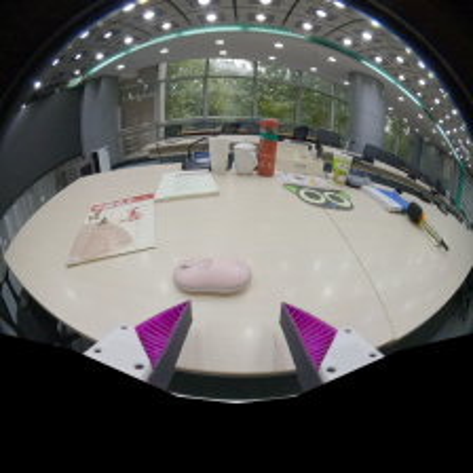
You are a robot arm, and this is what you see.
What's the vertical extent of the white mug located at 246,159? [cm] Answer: approx. 10.8 centimetres
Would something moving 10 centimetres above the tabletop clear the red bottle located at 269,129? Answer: nope
